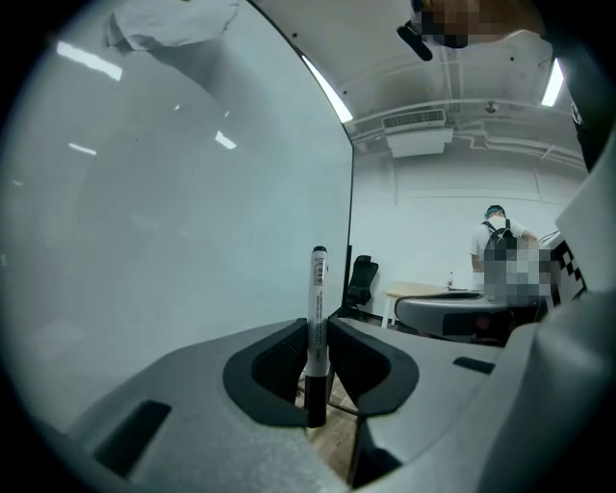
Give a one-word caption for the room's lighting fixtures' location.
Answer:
Ceiling
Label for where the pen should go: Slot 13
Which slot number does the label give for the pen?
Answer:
The label gives slot 13 for the pen.
What's the z-distance of the whiteboard marker near (317, 285) from the camera?
Answer:
0.4 feet
Distance of the point at (187, 320) from the lens?
Answer:
0.5 feet
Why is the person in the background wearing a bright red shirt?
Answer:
The person's shirt is actually white, not bright red.
I want to know how far the point at (367, 247) is from the camera.
Answer:
7.9 feet
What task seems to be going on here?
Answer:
The gripper is holding a marker next to a whiteboard, perhaps to write on it or put the marker away.
the point at (359, 298) further than 9 feet from cam
(yes/no)
Answer:
No
